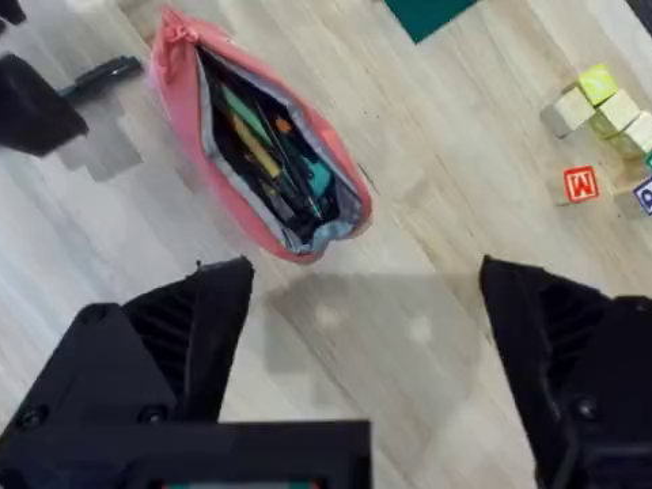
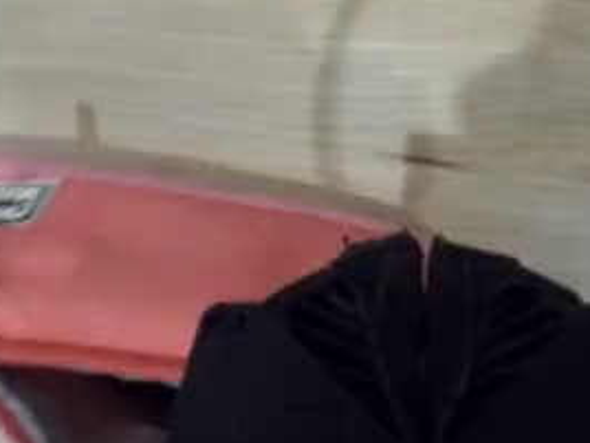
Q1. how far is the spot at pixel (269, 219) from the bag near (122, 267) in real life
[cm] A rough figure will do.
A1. 5 cm.

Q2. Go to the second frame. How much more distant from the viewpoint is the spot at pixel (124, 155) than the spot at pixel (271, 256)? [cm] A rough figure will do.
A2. 6 cm.

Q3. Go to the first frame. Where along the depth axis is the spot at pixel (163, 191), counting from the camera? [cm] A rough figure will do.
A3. 45 cm.

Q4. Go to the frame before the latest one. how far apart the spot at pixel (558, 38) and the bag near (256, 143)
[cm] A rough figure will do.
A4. 31 cm.

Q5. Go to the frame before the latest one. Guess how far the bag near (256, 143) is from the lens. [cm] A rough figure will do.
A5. 42 cm.

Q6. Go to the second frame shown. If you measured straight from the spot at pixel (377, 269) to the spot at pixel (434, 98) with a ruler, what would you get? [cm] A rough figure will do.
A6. 14 cm.

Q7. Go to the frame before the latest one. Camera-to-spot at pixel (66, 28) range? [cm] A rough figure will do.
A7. 45 cm.

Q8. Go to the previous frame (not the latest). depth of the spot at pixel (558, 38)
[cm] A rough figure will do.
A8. 46 cm.

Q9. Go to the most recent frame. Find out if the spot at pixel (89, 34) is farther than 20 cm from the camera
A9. Yep.

